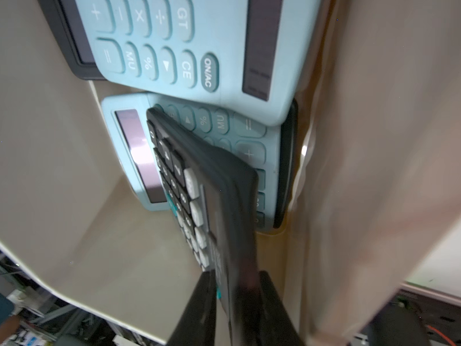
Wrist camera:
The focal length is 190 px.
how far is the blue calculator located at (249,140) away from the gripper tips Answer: 8.6 centimeters.
